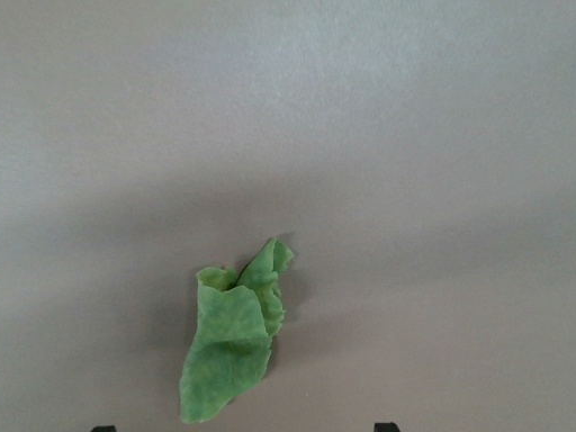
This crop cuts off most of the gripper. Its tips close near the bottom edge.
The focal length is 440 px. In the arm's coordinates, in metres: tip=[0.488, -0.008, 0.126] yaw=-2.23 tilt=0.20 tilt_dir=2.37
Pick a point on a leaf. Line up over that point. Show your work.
Leaf: pixel (240, 309)
Going straight down, the gripper lands at: (261, 305)
Error right in the image ≈ -0.013 m
Error up in the image ≈ -0.003 m
Image right, in the arm's axes = (cos(yaw), sin(yaw)) = (cos(-2.23), sin(-2.23)) = (-0.612, -0.790)
Image up, in the arm's axes = (-sin(yaw), cos(yaw)) = (0.790, -0.612)
Move = error right · image right + error up · image up = -0.013 · (-0.612, -0.790) + (-0.003) · (0.790, -0.612) = (0.006, 0.012) m
Goal = tip + move = (0.488, -0.008) + (0.006, 0.012) = (0.494, 0.004) m
Length of the move = √(0.006² + 0.012²) = 0.013 m
Lined up to begin with (within 0.02 m)? 0.013 < 0.02, so yes
